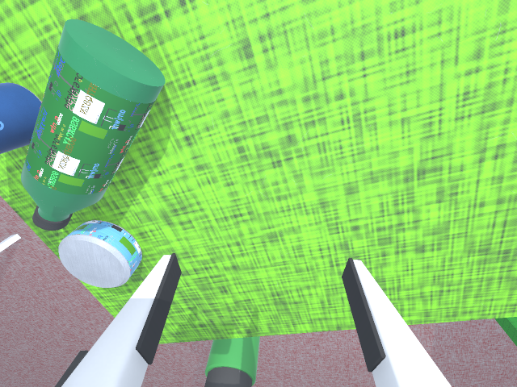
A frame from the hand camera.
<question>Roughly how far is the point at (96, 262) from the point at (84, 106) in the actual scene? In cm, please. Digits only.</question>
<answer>19.4</answer>
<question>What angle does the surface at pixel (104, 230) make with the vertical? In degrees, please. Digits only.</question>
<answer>0</answer>
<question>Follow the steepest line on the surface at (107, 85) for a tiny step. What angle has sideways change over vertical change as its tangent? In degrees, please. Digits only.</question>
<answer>63</answer>
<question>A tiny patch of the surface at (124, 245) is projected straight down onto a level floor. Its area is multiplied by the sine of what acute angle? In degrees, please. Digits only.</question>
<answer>0</answer>
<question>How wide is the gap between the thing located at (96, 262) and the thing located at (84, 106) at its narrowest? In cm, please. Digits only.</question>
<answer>1.2</answer>
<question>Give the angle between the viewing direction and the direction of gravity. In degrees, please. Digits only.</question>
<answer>30</answer>
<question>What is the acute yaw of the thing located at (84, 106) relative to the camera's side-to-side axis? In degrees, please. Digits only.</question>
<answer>50</answer>
